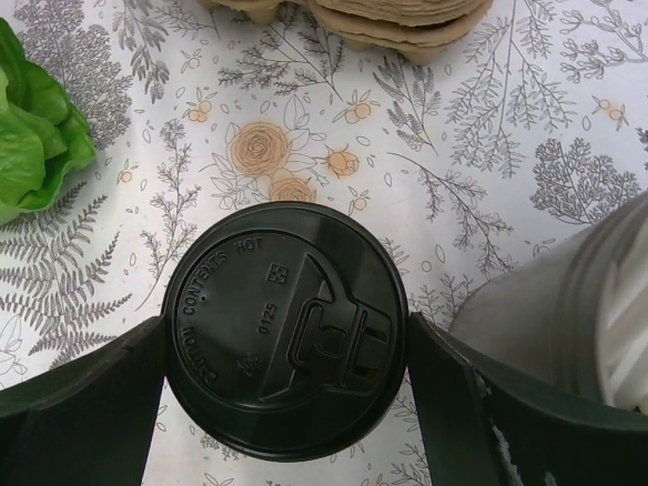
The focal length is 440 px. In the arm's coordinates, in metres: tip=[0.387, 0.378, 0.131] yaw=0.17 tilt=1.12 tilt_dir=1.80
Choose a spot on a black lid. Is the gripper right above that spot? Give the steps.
Black lid: at (284, 310)
Where the gripper would land: (289, 327)
Gap right in the image ≈ 0.000 m
Gap up in the image ≈ 0.004 m
Image right, in the arm's axes = (cos(yaw), sin(yaw)) = (cos(0.17), sin(0.17)) = (0.986, 0.169)
Image up, in the arm's axes = (-sin(yaw), cos(yaw)) = (-0.169, 0.986)
Move = gap right × image right + gap up × image up = 0.000 × (0.986, 0.169) + 0.004 × (-0.169, 0.986) = (-0.001, 0.004) m
New position = tip + move = (0.387, 0.378) + (-0.001, 0.004) = (0.386, 0.382) m
Length of the move = √((-0.001)² + 0.004²) = 0.004 m
Lined up (within 0.02 m)? 0.004 < 0.02, so yes
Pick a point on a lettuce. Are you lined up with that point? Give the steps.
Lettuce: at (12, 133)
Where the gripper would land: (289, 327)
Gap right in the image ≈ -0.152 m
Gap up in the image ≈ 0.107 m
Image right, in the arm's axes = (cos(yaw), sin(yaw)) = (cos(0.17), sin(0.17)) = (0.986, 0.169)
Image up, in the arm's axes = (-sin(yaw), cos(yaw)) = (-0.169, 0.986)
Move = gap right × image right + gap up × image up = -0.152 × (0.986, 0.169) + 0.107 × (-0.169, 0.986) = (-0.168, 0.080) m
New position = tip + move = (0.387, 0.378) + (-0.168, 0.080) = (0.219, 0.458) m
Length of the move = √((-0.168)² + 0.080²) = 0.186 m
Lined up (within 0.02 m)? 0.186 ≥ 0.02, so no
